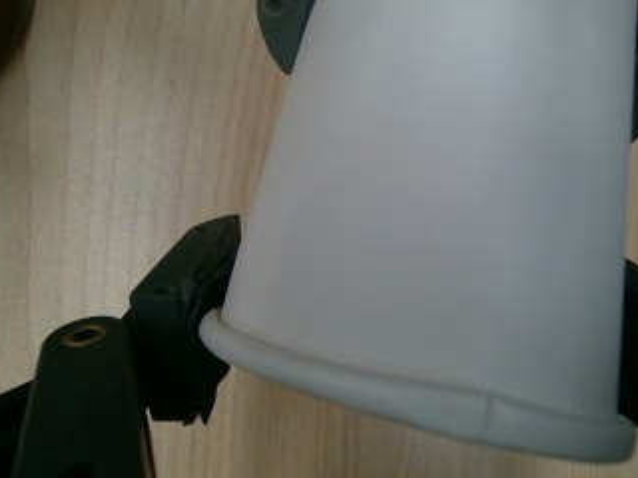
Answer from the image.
### what is distance of the spot at (42, 114) to the camera
Approximately 137 mm.

### closer to camera: the spot at (457, 351) or the spot at (46, 48)?
The spot at (457, 351) is nearer the lens.

### How far is the spot at (425, 102) from where the picture was taken?
Roughly 50 mm from the viewpoint.

